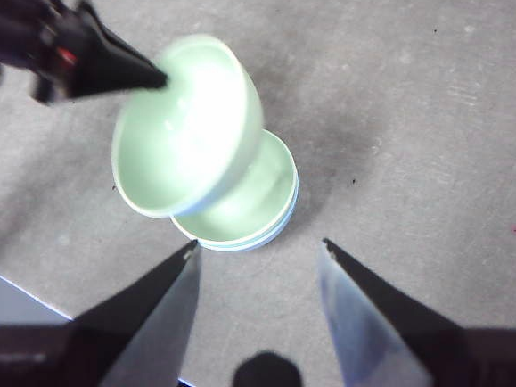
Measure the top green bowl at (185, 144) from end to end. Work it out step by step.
True size ~ 13.4 cm
Edge pixels: (134, 209), (239, 62)
Size in pixels = sqrt((239 - 134)**2 + (209 - 62)**2) = 181 px
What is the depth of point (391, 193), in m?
0.428
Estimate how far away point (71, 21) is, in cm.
29.1
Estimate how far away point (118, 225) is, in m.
0.489
